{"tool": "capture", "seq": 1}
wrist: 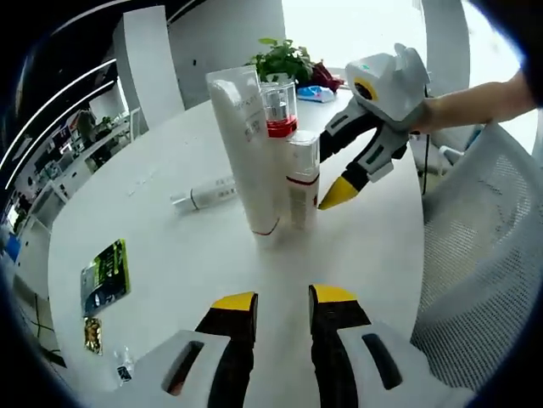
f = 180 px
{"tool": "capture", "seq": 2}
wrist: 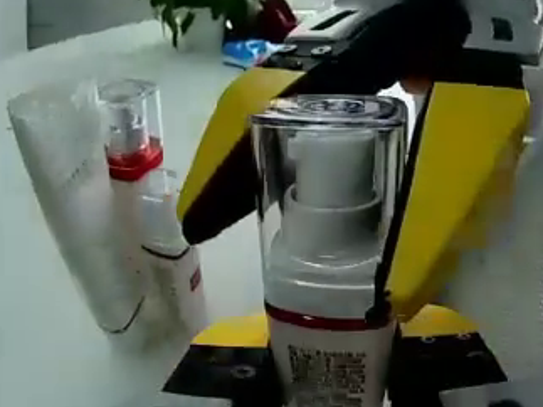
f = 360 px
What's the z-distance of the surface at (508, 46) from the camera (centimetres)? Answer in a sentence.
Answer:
The range from the camera to the surface at (508, 46) is 7.2 centimetres.
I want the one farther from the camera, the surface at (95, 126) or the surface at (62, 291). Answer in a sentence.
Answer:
Given the surface at (95, 126) and the surface at (62, 291), the farther one from the lens is the surface at (62, 291).
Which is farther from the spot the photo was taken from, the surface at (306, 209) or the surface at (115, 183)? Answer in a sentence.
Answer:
Checking the surface at (306, 209) against the surface at (115, 183), the farther from the camera turns out to be the surface at (115, 183).
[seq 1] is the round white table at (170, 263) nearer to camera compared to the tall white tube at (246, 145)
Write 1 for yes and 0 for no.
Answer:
0
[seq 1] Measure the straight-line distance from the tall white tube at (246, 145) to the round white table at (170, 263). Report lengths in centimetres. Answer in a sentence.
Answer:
distance from the tall white tube at (246, 145) to the round white table at (170, 263) is roughly 19.4 centimetres
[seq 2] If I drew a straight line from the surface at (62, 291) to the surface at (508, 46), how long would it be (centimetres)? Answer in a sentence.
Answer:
The surface at (508, 46) lies at a distance from the surface at (62, 291) of about 32.7 centimetres.
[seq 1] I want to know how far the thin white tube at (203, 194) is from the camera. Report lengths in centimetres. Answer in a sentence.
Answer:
The depth of the thin white tube at (203, 194) is 26.1 centimetres.
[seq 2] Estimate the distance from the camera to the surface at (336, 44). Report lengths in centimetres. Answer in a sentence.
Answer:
Relative to the camera, the surface at (336, 44) sits at a depth of 9.6 centimetres.
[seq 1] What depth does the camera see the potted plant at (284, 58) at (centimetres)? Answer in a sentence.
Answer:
From where the picture was taken, the potted plant at (284, 58) is about 65.2 centimetres away.
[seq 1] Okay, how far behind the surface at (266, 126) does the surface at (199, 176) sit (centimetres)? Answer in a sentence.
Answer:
Relative to the camera, the surface at (199, 176) is deeper than the surface at (266, 126) by 20.0 centimetres.
